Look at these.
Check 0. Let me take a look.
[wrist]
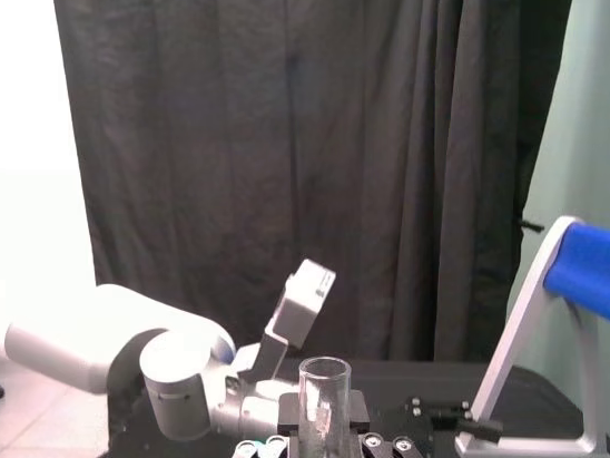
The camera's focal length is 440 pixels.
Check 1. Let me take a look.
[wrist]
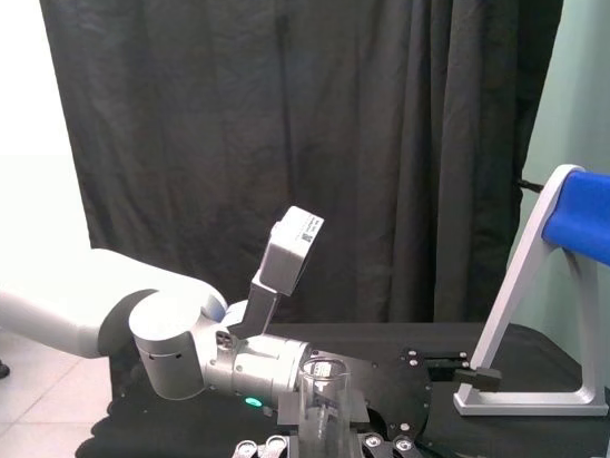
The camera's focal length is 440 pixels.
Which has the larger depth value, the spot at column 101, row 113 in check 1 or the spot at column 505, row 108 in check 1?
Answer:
the spot at column 101, row 113 in check 1
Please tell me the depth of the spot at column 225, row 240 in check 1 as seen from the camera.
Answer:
126.2 cm
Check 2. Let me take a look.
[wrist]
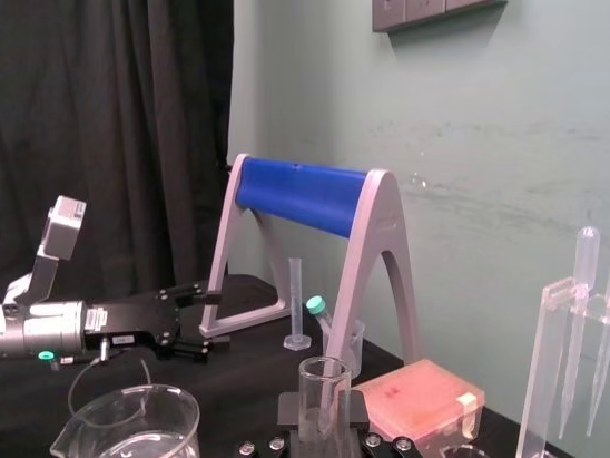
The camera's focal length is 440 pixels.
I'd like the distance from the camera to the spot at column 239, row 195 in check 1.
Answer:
122.4 cm
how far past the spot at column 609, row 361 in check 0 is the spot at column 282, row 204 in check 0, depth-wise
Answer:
29.6 cm
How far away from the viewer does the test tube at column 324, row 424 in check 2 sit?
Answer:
14.5 cm
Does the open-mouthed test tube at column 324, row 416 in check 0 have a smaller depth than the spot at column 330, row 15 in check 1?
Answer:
yes
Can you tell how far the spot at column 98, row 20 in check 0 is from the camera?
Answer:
121.9 cm
